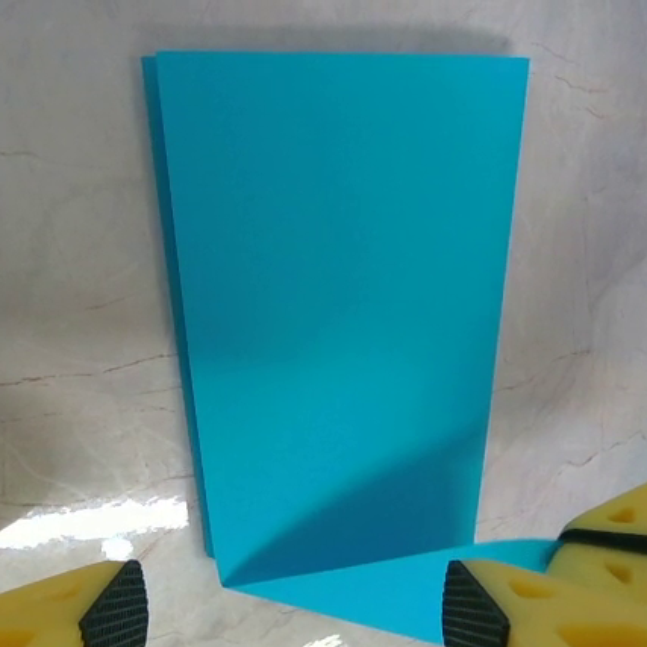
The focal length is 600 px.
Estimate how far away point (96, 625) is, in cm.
7.2
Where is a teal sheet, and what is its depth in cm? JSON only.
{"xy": [338, 188], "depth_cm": 12.0}
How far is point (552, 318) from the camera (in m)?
0.190
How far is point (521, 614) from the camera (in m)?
0.070
